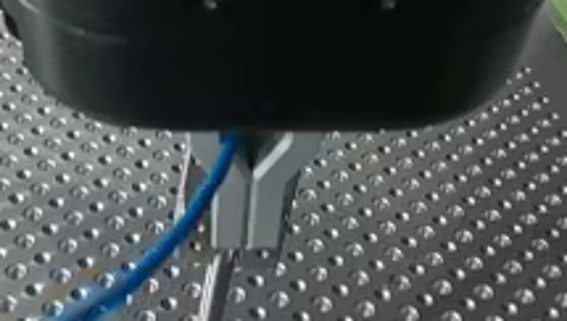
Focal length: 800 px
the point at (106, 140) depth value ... 44.3cm
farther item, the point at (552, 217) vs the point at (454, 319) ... the point at (552, 217)
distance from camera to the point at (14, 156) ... 41.3cm
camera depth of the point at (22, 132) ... 43.0cm
